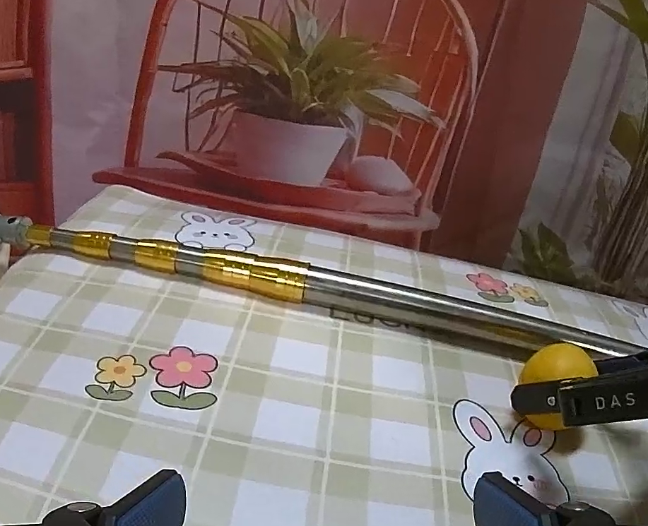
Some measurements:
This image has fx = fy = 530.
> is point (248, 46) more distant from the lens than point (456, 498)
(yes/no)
Yes.
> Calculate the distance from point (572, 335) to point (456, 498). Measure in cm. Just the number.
19
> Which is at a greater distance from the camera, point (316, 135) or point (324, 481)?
point (316, 135)
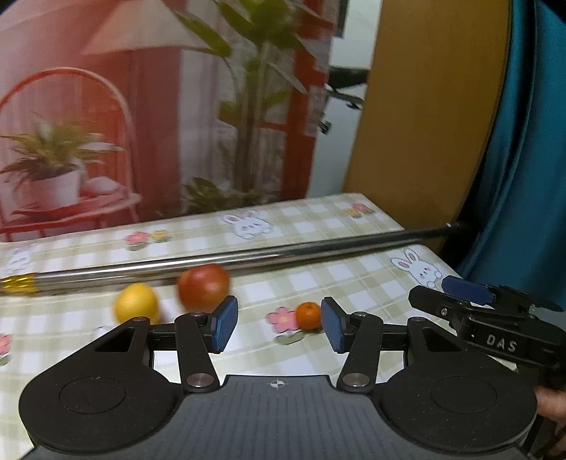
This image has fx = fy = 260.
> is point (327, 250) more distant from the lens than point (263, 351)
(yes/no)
Yes.
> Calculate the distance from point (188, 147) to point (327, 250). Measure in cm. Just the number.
42
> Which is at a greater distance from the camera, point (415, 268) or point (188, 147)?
point (188, 147)
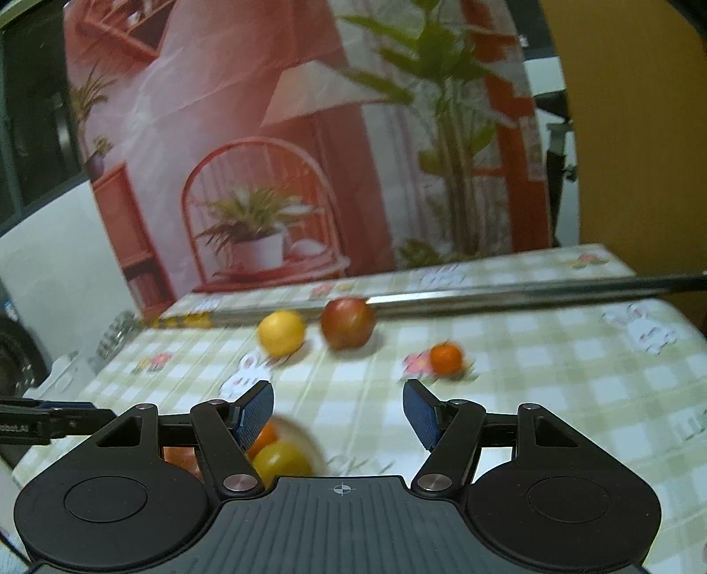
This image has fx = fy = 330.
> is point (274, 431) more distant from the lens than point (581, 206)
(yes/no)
No.
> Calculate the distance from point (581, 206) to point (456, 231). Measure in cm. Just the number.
30
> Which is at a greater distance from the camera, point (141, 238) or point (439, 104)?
point (141, 238)
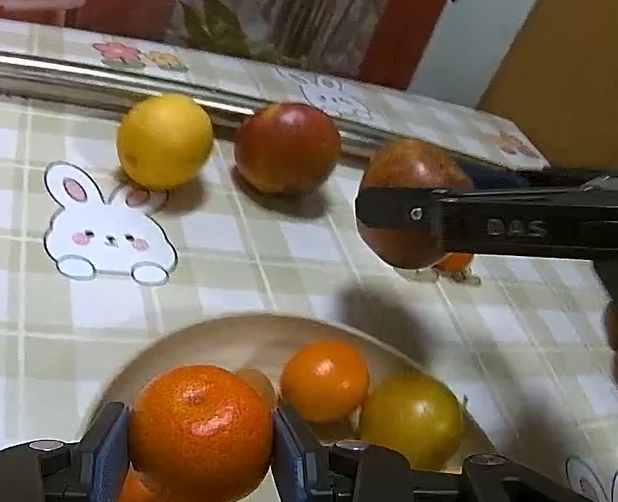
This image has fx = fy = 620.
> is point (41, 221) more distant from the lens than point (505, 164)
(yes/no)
No.
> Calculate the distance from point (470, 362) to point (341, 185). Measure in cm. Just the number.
16
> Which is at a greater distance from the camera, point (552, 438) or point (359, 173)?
point (359, 173)
